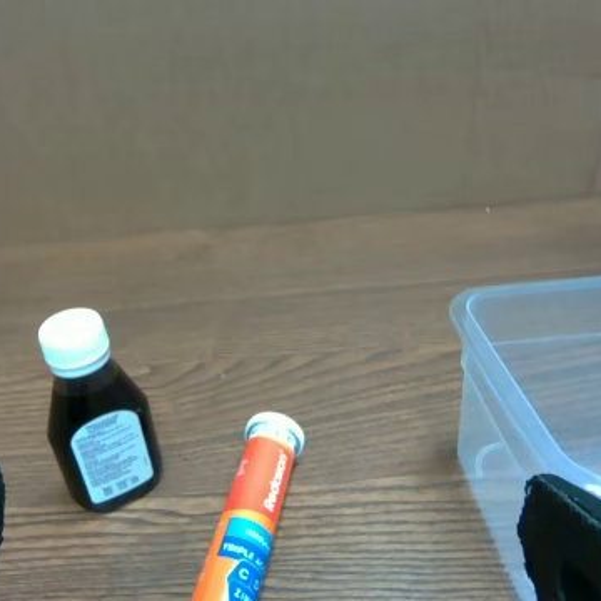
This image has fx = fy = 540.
Operator: From the camera's view, would pushing the white cap seen at [75, 343] on its left side make it slide toward the orange tube? Return JSON.
Robot: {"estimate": "yes"}
Operator: For someone standing across from the camera and looking straight back at it, is the orange tube to the left or right of the dark bottle seen at [101, 428]? Return JSON.
Robot: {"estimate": "left"}
